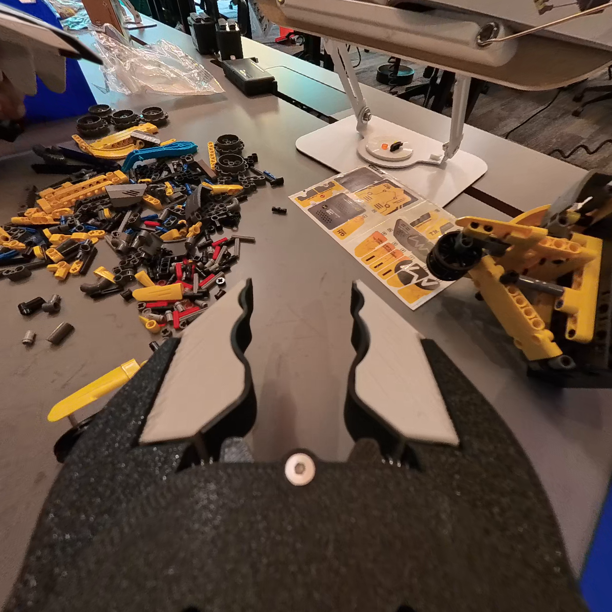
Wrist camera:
point (390, 243) z distance from camera ... 10.1 inches.
depth to point (468, 251) ... 7.1 inches.
estimated depth of point (541, 367) ... 6.4 inches.
excess range of point (401, 151) relative to point (125, 287) ... 4.6 inches.
nearer the camera, point (14, 198) or point (428, 83) ... Point (14, 198).
point (14, 198) to point (401, 151) straight line ... 18.1 inches.
